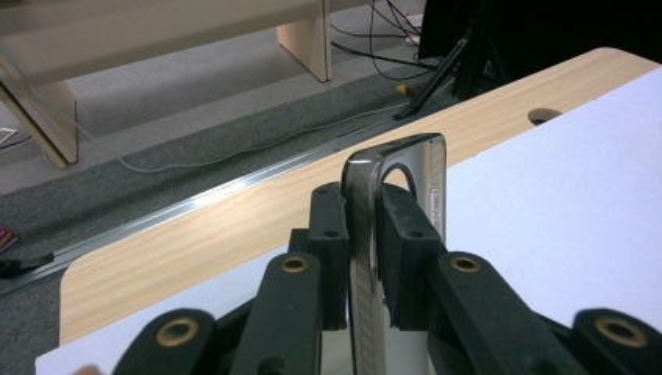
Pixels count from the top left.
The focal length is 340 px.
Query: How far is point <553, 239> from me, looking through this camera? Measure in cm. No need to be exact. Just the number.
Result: 28
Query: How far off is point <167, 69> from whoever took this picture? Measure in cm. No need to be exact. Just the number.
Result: 191
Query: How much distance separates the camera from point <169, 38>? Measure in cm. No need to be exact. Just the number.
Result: 129
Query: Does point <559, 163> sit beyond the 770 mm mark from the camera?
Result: no
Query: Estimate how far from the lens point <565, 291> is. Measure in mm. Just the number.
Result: 251
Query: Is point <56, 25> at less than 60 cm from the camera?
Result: no
